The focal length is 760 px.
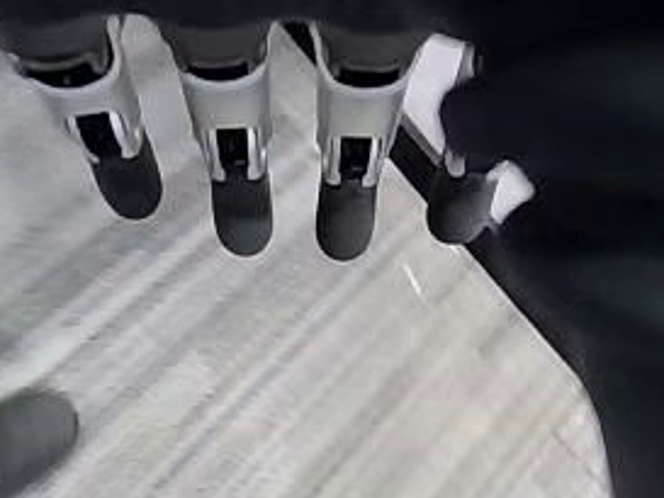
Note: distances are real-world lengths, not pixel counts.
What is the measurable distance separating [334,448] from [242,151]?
51.1 cm

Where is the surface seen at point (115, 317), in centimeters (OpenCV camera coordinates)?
(-17.5, 5.6, 60.2)

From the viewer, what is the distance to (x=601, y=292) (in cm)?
7.0

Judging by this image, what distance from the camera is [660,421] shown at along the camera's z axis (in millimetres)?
76

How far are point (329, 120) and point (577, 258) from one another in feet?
0.313

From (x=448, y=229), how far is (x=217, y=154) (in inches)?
2.13

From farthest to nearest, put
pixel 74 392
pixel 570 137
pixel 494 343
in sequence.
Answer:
1. pixel 494 343
2. pixel 74 392
3. pixel 570 137

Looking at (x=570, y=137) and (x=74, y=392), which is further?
(x=74, y=392)

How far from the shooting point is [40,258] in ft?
1.947

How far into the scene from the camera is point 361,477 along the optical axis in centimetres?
64.4

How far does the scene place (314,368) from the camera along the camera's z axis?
0.665m

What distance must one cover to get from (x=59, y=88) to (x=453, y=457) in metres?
0.622

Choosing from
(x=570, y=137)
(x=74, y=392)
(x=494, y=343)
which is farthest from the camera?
(x=494, y=343)

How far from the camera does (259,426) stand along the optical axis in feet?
2.036

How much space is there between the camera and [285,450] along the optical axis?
2.047 ft

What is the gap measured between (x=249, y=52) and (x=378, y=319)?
23.01 inches

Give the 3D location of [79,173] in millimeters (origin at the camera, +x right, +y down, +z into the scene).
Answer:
(-210, -60, 637)

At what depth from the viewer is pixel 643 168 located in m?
0.063

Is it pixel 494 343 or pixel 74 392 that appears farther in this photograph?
pixel 494 343

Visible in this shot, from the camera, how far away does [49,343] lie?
1.875 ft

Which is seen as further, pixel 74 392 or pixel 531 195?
pixel 74 392

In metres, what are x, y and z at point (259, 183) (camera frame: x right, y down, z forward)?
(-0.017, -0.015, 0.181)
